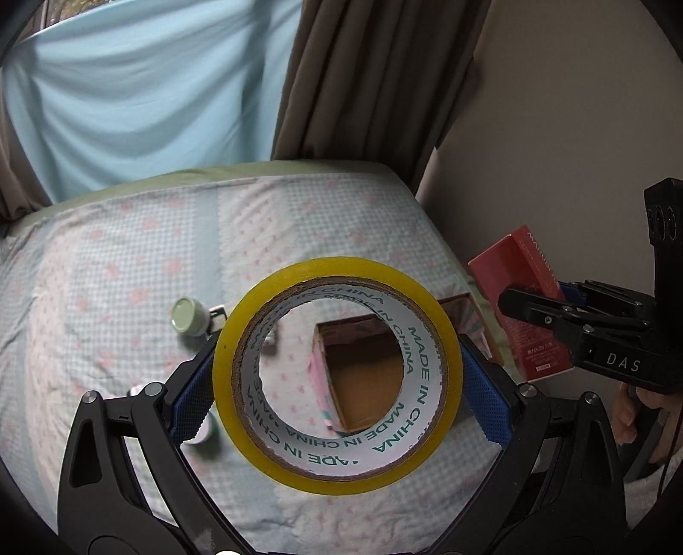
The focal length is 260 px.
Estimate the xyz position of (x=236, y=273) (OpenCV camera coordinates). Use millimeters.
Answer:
(-220, 24, 519)

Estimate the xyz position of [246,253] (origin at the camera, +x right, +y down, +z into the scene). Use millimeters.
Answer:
(-211, -19, 553)

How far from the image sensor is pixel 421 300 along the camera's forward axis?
0.092 m

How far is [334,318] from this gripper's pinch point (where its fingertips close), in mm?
387

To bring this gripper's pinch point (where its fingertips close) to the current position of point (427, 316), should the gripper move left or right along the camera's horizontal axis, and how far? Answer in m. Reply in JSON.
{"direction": "right", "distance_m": 0.031}

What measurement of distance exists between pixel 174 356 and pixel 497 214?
0.906 m

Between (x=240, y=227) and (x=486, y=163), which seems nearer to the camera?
(x=240, y=227)

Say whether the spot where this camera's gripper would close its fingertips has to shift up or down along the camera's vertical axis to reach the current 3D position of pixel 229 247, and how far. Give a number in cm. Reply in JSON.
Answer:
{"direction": "up", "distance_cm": 6.7}

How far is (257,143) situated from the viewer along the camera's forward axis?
0.909 m

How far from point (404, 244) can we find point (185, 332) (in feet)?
1.779

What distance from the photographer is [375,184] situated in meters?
0.791

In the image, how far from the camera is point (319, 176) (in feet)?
2.450

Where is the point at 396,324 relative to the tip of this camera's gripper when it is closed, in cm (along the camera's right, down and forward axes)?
(2.4, -0.7, -1.8)

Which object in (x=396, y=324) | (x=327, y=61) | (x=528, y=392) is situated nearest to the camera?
(x=528, y=392)

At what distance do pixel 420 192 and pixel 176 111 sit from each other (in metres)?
0.998

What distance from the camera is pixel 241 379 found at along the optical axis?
0.081 metres

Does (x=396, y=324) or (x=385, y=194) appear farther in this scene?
(x=385, y=194)

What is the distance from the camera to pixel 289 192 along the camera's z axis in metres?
0.689

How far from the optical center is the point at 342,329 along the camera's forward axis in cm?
42.4

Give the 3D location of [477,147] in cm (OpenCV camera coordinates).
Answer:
(44.0, -37.1, 72.0)

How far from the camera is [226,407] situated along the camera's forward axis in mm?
73

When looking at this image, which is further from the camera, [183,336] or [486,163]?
[486,163]

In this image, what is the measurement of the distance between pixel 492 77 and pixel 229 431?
3.122ft

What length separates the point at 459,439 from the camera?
385 mm

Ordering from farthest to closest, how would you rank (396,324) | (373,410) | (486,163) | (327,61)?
(486,163)
(327,61)
(373,410)
(396,324)

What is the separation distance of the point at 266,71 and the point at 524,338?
0.978 meters

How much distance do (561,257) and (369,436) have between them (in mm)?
719
